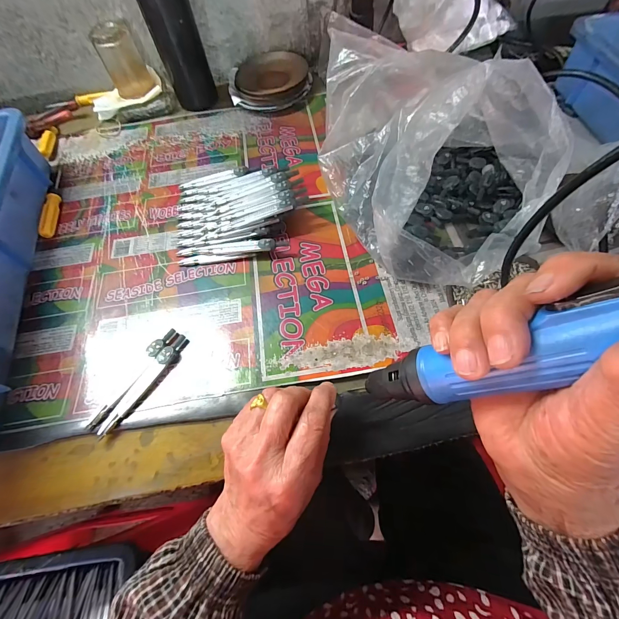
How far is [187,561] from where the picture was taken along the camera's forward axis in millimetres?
219

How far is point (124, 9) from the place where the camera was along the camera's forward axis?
0.447 m

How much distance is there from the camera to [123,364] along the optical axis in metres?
0.301

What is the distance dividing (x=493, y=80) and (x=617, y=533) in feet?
1.202

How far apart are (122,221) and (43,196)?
0.122 metres

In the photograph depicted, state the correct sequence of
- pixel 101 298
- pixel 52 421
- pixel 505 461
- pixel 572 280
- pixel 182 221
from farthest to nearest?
pixel 182 221, pixel 101 298, pixel 52 421, pixel 505 461, pixel 572 280

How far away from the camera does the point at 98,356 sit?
311 mm

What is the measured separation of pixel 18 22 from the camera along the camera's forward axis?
437 mm

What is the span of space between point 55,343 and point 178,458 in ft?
0.624

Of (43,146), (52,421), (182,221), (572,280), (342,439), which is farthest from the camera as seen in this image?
(43,146)

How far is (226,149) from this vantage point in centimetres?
45.6

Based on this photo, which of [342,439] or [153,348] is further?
[153,348]

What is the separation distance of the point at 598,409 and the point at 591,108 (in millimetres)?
503

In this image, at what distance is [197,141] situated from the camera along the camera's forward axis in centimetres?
46.9

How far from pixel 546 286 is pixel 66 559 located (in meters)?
0.481

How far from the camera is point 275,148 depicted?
0.451 metres

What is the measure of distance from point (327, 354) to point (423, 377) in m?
0.135

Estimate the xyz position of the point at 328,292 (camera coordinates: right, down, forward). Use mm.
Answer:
(20, -18, 335)

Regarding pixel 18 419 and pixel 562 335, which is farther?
pixel 18 419

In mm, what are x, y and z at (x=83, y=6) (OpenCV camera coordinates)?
(-319, -427, 438)

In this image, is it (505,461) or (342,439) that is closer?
(505,461)

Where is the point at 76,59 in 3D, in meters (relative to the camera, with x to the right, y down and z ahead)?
(-0.366, -0.394, 0.488)

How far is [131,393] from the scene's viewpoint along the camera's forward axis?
0.288 meters
